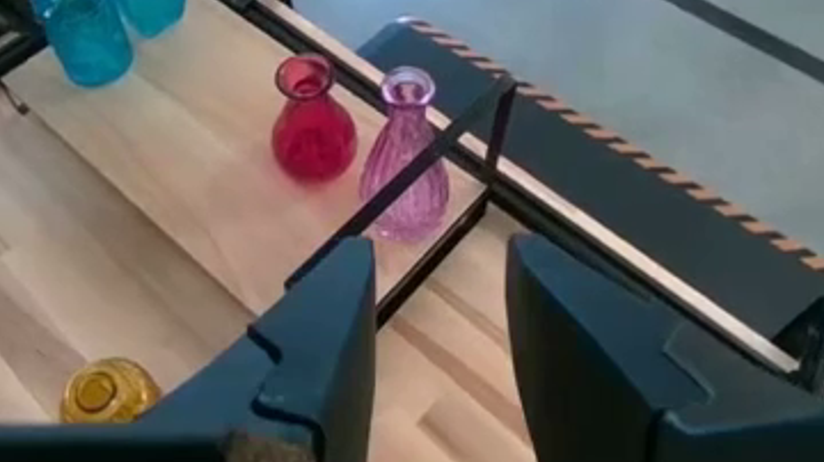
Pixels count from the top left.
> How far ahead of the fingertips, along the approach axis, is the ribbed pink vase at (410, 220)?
15.8 in
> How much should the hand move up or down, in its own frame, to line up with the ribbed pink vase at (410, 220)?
7.7 in down
